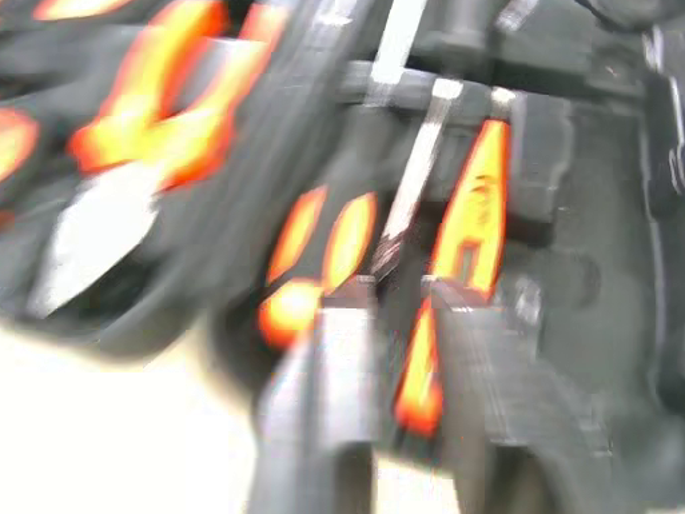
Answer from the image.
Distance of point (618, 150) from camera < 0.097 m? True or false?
False

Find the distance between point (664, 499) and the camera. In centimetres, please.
11.5

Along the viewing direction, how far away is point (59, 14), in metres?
0.210

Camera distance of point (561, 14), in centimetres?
20.3

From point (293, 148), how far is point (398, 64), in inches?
2.4

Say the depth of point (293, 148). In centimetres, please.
16.9

